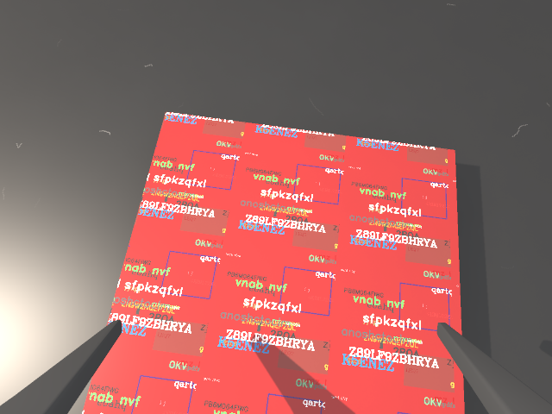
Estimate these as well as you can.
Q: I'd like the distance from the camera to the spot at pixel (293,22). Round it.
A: ~0.27m
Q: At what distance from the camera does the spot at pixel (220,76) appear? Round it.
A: ~0.26m
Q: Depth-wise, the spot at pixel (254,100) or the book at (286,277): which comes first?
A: the book at (286,277)
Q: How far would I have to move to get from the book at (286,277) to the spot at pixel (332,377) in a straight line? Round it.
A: ~0.05m
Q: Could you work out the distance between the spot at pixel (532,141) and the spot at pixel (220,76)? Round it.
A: ~0.20m
